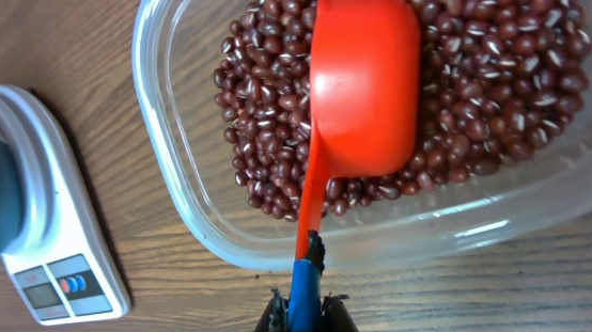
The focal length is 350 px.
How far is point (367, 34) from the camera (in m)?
0.10
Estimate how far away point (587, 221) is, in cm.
14.1
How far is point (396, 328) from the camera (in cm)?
18.9
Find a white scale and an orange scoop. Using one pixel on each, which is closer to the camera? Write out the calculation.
White scale: at (60, 267), depth ≈ 30.1 cm
Orange scoop: at (367, 30), depth ≈ 10.2 cm
Comparison: 10.2 < 30.1
Answer: orange scoop
